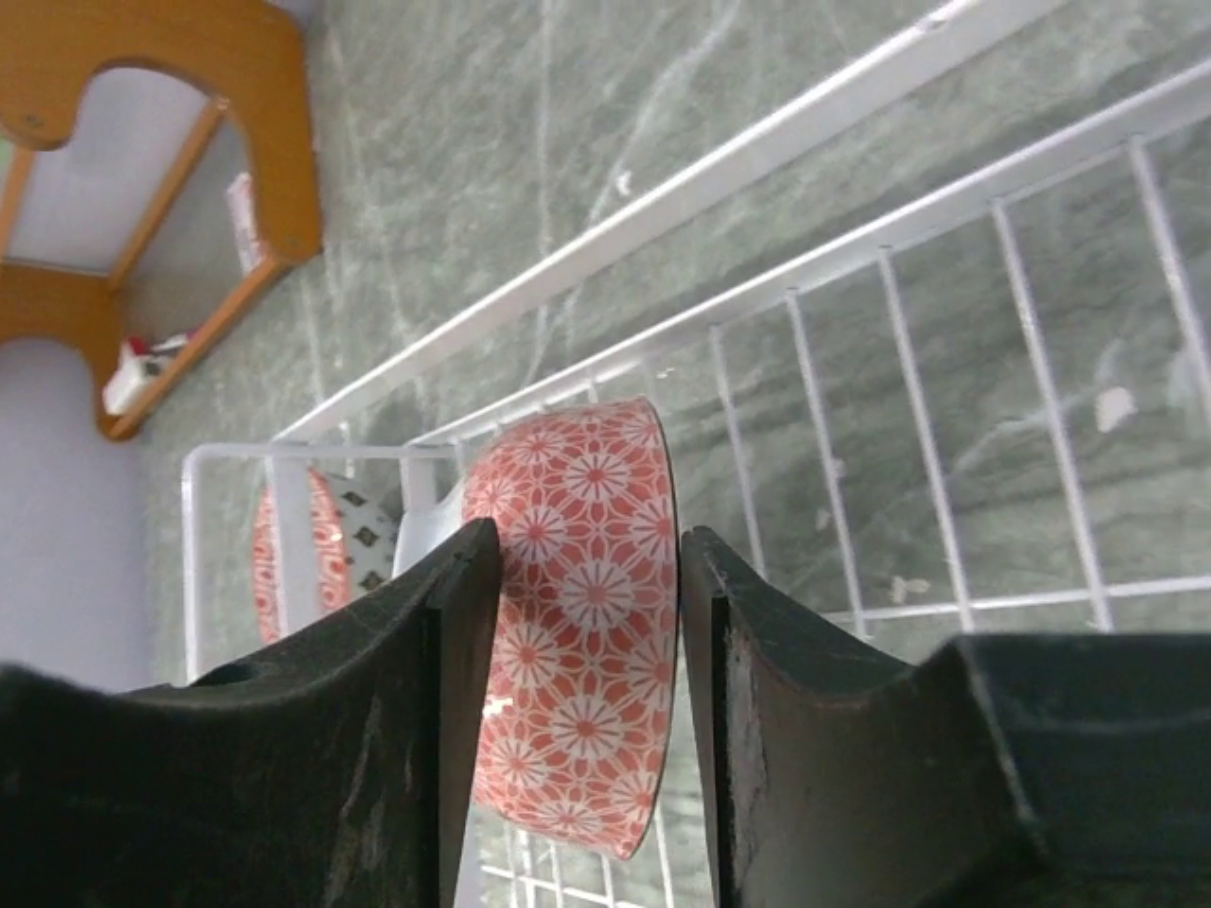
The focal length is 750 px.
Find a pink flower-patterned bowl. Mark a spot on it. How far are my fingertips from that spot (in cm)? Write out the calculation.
Where the fingertips would meet: pixel (604, 532), depth ≈ 14.9 cm
Pink flower-patterned bowl: pixel (578, 627), depth ≈ 14.5 cm
Forward = object depth − fingertip depth = 14.5 − 14.9 = -0.4 cm
Right of the fingertips ≈ -0.5 cm
Down from the fingertips ≈ 1.8 cm
Distance = √(forward² + right² + down²) = √((-0.4)² + (-0.5)² + 1.8²) = 1.9 cm
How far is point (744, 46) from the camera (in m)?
0.261
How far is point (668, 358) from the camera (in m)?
0.284
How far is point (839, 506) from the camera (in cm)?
23.4
